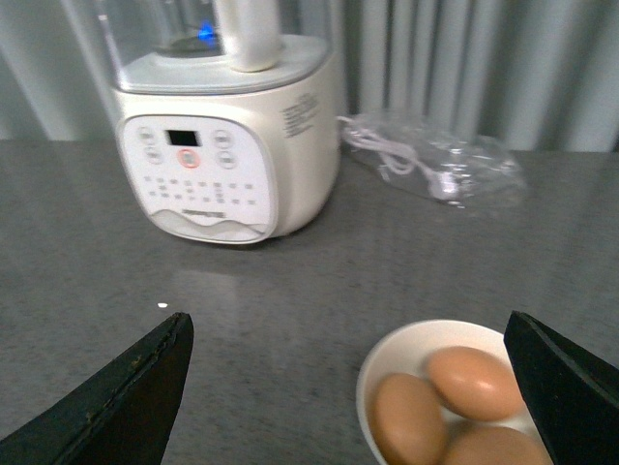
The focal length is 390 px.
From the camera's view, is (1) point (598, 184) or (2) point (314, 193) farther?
(1) point (598, 184)

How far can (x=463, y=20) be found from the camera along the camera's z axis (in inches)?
18.18

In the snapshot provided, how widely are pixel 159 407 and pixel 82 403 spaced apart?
2.0cm

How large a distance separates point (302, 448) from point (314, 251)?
0.199 meters

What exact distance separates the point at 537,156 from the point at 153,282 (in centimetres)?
52.5

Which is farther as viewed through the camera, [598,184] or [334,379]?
[598,184]

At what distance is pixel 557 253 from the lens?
0.375 metres

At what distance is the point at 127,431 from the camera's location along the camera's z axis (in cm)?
7.1

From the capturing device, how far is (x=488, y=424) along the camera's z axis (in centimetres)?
23.0

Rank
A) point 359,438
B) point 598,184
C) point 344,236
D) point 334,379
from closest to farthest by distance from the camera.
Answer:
point 359,438
point 334,379
point 344,236
point 598,184

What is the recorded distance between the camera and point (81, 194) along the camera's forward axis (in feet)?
1.794

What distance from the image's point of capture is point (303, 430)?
25.5 cm

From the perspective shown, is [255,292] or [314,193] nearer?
[255,292]

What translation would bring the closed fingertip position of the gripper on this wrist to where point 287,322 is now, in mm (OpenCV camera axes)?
(-27, 50, 230)

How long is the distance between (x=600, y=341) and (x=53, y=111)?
2.751ft

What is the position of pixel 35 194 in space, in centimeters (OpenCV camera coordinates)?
(-40.5, -6.4, 56.1)

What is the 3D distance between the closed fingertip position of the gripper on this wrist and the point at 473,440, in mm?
154

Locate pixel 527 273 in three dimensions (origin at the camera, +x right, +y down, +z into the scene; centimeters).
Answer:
(20.2, 3.4, 35.6)

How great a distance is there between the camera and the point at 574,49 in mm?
483

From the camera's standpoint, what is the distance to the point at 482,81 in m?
0.510

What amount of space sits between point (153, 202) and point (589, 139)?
58.2 cm

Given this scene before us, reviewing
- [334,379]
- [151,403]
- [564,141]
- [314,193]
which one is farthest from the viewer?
[564,141]

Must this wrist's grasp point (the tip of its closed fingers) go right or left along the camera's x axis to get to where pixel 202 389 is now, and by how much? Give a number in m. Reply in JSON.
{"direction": "left", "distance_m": 0.088}

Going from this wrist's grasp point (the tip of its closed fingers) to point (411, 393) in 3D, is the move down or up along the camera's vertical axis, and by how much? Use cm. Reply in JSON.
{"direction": "down", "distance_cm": 6.9}

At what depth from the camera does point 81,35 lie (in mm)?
548

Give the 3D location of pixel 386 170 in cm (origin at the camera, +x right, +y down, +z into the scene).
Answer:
(10.0, -8.8, 50.9)

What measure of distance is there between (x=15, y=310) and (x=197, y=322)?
0.614 feet
